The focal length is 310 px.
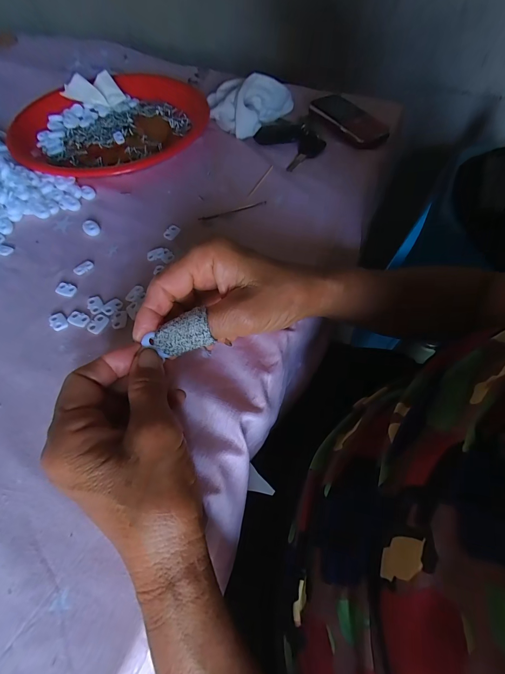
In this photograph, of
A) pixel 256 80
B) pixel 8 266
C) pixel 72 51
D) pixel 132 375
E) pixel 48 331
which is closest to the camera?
pixel 132 375

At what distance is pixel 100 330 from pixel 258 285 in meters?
0.154

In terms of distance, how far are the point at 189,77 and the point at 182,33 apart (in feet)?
1.502

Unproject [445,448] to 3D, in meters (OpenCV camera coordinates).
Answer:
(0.104, 0.060, 0.167)

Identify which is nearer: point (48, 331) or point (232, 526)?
point (232, 526)

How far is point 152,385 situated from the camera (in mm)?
184

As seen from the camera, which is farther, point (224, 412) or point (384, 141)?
point (384, 141)

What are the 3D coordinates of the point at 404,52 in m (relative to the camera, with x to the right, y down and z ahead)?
(0.380, -0.708, 0.775)

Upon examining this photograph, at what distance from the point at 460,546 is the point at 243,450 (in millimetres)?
131

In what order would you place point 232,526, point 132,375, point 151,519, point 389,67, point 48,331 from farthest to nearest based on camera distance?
1. point 389,67
2. point 48,331
3. point 232,526
4. point 132,375
5. point 151,519

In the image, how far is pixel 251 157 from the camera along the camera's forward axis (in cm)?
38.9

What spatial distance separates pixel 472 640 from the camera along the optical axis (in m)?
0.110

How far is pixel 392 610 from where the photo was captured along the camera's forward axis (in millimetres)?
139

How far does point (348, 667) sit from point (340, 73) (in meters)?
1.161

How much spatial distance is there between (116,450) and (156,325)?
82mm

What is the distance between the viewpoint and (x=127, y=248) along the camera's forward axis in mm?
322

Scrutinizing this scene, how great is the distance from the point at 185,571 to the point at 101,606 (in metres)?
0.077

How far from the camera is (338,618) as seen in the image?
0.173 metres

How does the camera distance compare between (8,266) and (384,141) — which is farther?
(384,141)

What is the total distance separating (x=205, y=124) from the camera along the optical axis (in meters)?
0.428

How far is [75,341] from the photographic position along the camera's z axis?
0.871ft

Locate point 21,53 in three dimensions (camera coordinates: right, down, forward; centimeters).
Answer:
(-41.3, -50.6, 55.5)

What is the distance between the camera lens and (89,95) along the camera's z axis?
0.441 metres
